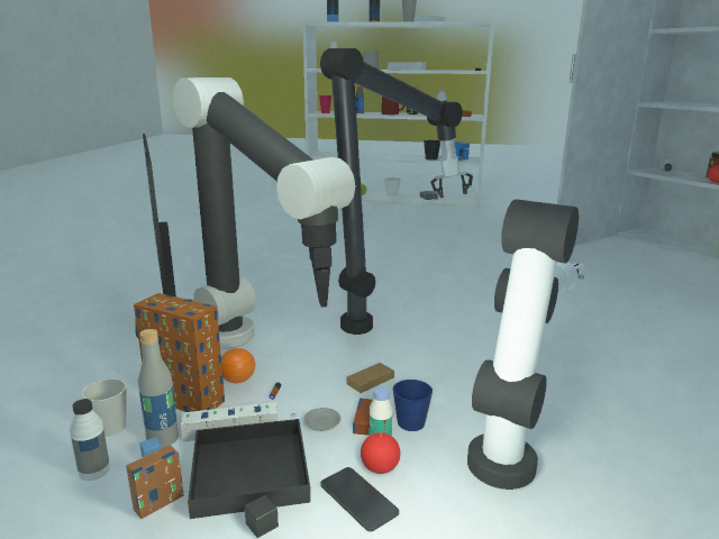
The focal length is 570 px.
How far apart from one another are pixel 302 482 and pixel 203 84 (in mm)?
862

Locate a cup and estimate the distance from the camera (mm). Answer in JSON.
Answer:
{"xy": [411, 409], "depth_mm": 1111}

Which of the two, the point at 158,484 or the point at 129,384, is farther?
the point at 129,384

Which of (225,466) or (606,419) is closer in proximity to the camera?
(225,466)

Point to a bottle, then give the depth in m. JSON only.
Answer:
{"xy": [156, 392], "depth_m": 1.044}

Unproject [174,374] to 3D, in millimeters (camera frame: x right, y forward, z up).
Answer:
(-383, 1173, -218)

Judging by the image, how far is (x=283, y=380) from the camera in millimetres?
1319

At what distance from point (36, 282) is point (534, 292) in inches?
65.73

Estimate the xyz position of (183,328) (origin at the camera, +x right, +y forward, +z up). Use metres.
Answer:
(-0.347, 1.117, -0.116)

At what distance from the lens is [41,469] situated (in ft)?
3.36

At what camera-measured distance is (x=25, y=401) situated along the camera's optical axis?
123.0 centimetres

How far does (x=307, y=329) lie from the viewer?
1570 millimetres

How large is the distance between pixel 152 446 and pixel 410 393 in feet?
1.68

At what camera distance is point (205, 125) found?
4.243ft

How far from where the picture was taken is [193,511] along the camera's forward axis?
91.3cm

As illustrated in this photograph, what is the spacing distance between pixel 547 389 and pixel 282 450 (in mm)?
618

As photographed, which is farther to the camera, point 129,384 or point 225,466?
point 129,384

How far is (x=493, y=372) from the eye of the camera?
96.9 centimetres

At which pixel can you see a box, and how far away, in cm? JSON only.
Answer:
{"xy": [370, 377], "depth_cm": 129.2}

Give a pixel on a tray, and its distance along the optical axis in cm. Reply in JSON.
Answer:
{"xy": [247, 467], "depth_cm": 102.9}

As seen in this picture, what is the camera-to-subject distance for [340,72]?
4.191ft
